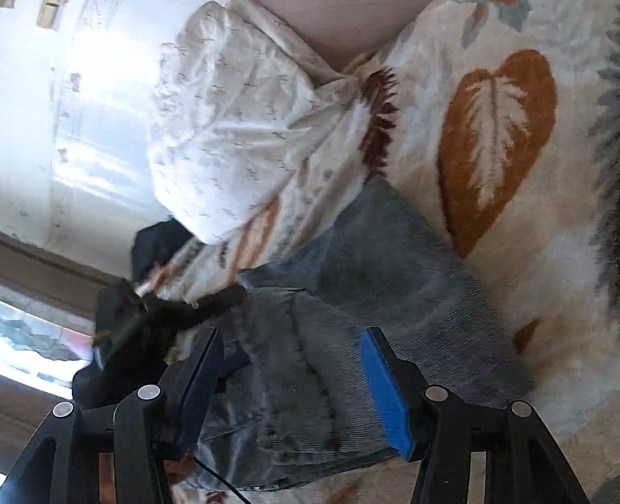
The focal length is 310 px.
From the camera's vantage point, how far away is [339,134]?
353mm

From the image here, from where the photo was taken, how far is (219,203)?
452 mm

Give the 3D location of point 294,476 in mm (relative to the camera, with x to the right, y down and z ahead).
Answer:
(-9, 173, 190)

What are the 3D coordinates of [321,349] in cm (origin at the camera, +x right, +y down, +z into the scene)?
(0.8, 6.4, 19.4)

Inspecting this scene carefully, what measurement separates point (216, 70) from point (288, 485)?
505mm

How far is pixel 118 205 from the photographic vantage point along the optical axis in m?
0.937

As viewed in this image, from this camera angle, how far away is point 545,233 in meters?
0.134

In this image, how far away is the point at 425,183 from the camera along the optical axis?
8.77 inches

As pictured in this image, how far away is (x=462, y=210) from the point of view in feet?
0.622

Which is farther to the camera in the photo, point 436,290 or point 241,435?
point 241,435

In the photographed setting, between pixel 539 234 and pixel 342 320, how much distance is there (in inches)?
5.30

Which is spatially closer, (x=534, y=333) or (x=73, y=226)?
(x=534, y=333)

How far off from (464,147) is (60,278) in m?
1.406

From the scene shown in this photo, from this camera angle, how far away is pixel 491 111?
0.181 metres

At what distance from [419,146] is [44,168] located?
1172mm

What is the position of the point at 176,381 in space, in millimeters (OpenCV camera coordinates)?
(-40, 40, 81)

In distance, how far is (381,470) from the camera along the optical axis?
0.516 ft

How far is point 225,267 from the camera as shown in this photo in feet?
1.687

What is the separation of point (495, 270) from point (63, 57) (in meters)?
0.989

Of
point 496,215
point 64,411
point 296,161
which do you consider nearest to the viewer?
point 64,411

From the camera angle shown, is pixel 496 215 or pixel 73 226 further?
pixel 73 226

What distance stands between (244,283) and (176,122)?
0.312 meters

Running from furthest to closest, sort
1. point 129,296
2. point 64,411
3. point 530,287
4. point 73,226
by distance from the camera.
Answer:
1. point 73,226
2. point 129,296
3. point 530,287
4. point 64,411
